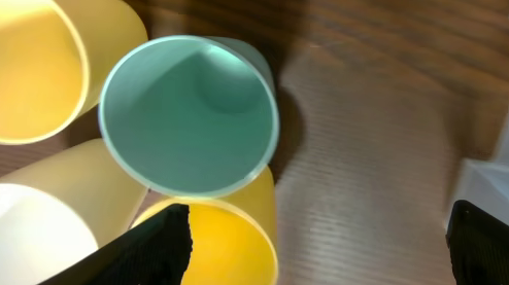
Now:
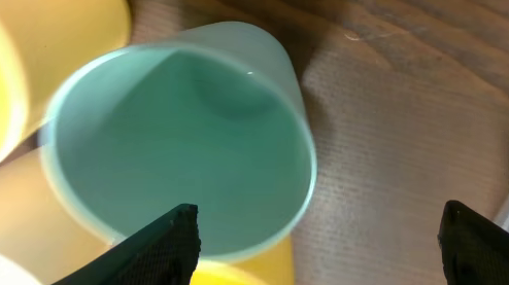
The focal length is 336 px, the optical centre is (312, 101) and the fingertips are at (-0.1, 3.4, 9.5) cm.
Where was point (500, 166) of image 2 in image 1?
[445, 144]
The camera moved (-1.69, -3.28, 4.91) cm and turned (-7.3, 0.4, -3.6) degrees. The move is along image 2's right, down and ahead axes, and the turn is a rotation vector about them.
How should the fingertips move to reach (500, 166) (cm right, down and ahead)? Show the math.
Same point in image 1: (445, 144)
Lens distortion: small
Corrected for the turn = (445, 144) rotated by (7.3, -0.4, 3.6) degrees = (439, 109)
Disparity in x = 439 - 500 = -61 px
Pixels from centre = 439 - 312 = 127 px
Depth = (focal length * move right - pixels from centre * move ahead) / disparity = (336 * (-1.69) - 127 * 4.91) / (-61) = (-567.84 - 623.57) / (-61) = -1191.41 / (-61) = 19.5 cm
Right of the camera = (x - centre x) * depth / focal length = (500 - 312) * 19.5 / 336 = 10.9 cm
Down from the camera = (y - centre y) * depth / focal length = (166 - 101) * 19.5 / 336 = 3.8 cm
Offset = (right, down, depth) - fingertips = (10.9, 3.8, 19.5) - (-0.1, 3.4, 9.5) = (11.0, 0.4, 10.0) cm
Between the fingers? no
